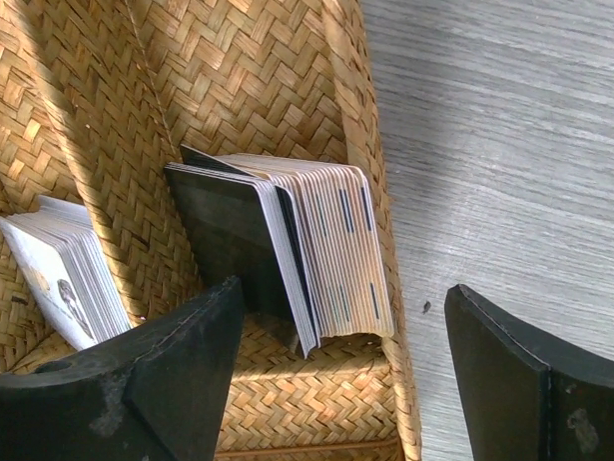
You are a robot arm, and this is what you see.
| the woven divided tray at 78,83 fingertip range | 10cm |
